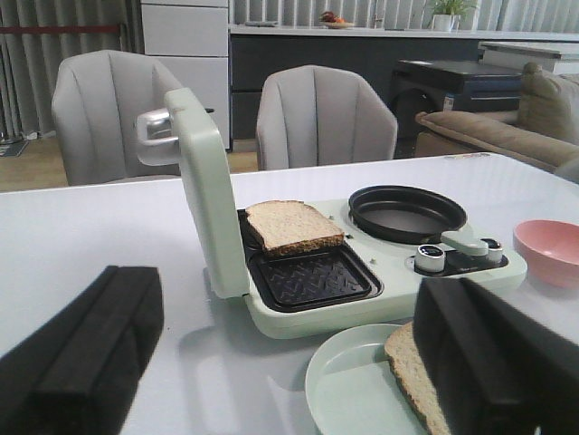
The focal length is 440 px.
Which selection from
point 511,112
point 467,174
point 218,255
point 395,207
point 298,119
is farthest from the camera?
point 511,112

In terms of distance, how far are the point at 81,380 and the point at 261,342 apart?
0.426m

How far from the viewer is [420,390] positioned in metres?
0.417

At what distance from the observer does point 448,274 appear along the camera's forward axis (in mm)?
516

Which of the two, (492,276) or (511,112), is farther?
(511,112)

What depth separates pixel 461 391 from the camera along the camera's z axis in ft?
0.269

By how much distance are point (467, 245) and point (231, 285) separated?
270 mm

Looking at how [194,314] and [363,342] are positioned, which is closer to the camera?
[363,342]

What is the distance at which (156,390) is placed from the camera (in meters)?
0.419

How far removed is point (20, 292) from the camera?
0.550 meters

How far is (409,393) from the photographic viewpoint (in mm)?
405

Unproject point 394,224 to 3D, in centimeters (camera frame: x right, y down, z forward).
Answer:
(14.9, 3.8, 63.1)

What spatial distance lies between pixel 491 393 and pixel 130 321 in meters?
0.066

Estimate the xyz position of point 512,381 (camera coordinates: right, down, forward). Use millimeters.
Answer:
(37, 31, 75)

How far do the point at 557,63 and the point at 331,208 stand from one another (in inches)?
83.44

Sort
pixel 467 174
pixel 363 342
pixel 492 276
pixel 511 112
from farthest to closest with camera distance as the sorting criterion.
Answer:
pixel 511 112, pixel 467 174, pixel 492 276, pixel 363 342

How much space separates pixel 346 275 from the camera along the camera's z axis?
0.507 m

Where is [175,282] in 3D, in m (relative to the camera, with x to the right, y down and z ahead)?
(-0.148, 0.110, 0.577)

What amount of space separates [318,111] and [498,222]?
2.727ft

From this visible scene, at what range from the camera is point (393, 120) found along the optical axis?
144.1 centimetres

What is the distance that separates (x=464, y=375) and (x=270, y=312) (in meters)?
0.366

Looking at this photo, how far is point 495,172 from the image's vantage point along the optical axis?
1.034 m

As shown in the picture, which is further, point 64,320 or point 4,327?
point 4,327
